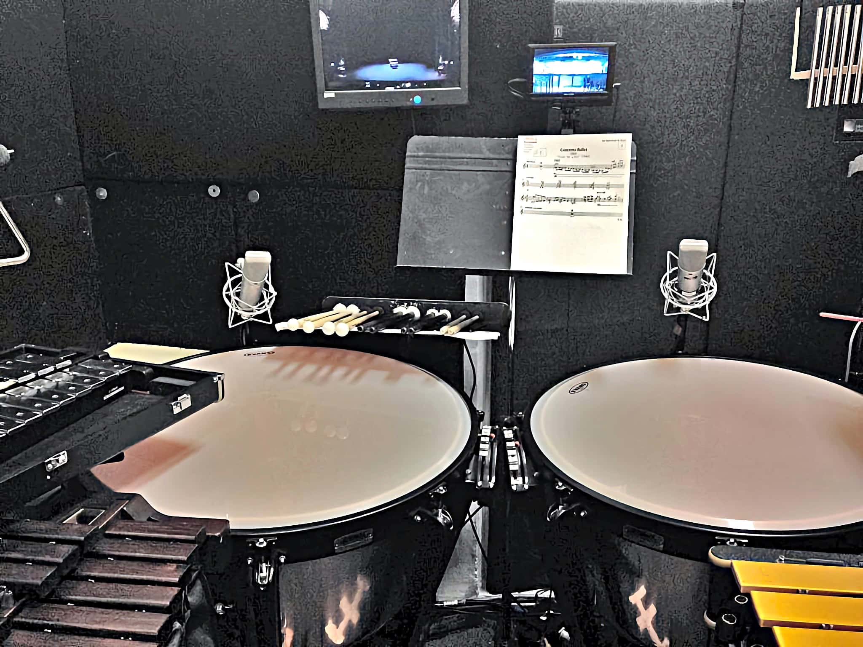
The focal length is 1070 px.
Please work out how wide the small video monitor @ 573,73 is. (Unit: m) Leave out the unit.
0.18
Let's figure out how wide the condenser microphone @ 253,279 is. (Unit: m) Leave out the unit.
0.05
would the sheet music page @ 572,204 be more than 0.3m across
(Y/N)
N.
Estimate how far from the lens the small video monitor @ 573,73 is. (Unit: m) Leave out the unit.
2.27
